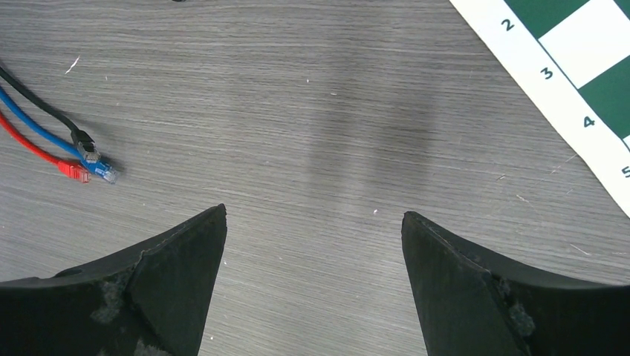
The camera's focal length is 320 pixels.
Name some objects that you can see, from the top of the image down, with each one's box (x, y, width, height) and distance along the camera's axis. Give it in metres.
green white checkered board: [450, 0, 180, 217]; 0.184 m
black ethernet cable: [0, 66, 100, 97]; 0.289 m
blue ethernet cable: [0, 86, 118, 98]; 0.302 m
red ethernet cable: [0, 112, 91, 71]; 0.310 m

